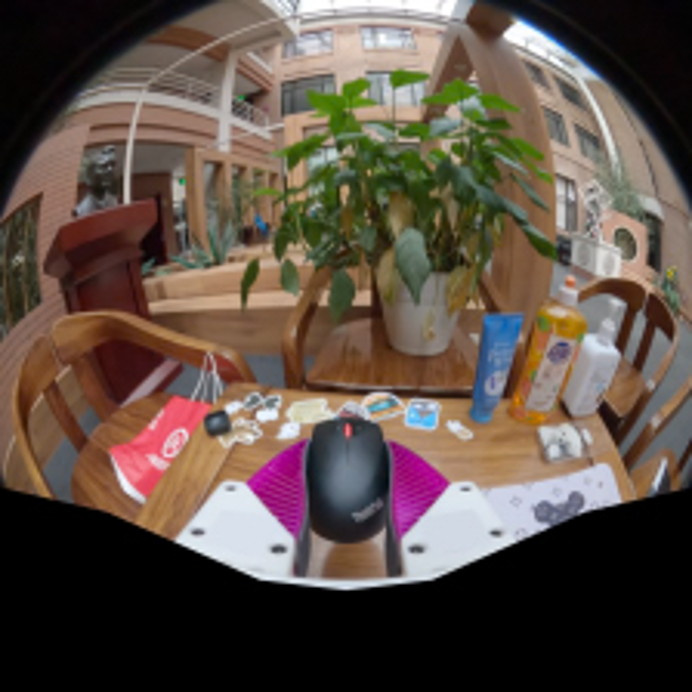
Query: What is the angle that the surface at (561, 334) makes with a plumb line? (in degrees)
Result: 1
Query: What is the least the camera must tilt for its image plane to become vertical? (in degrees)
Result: 28
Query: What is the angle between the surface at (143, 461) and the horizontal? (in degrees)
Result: 26
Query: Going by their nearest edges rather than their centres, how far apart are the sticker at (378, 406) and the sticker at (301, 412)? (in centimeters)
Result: 5.0
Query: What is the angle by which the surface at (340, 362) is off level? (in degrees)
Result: 1
